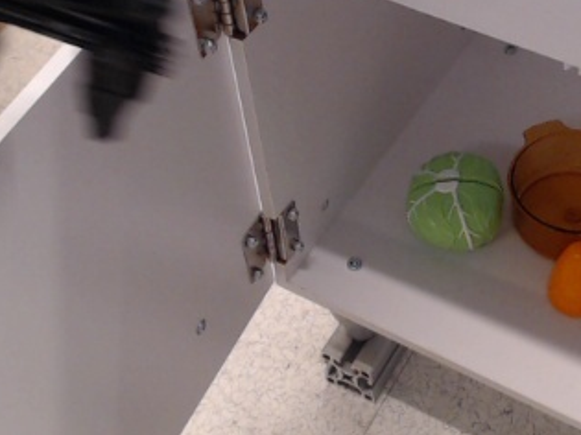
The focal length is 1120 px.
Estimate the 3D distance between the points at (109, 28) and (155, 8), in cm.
2.1
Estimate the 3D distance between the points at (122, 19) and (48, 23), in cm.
2.9
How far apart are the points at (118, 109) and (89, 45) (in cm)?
3.0
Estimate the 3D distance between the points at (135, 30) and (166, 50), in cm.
1.4
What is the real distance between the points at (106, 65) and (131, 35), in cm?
1.3
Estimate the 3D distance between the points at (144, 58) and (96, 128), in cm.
4.2
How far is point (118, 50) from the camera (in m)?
0.371
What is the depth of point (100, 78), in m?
0.382
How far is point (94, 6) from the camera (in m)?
0.364
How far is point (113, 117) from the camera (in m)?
0.398
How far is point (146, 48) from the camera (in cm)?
37.8
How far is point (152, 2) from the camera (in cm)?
36.7
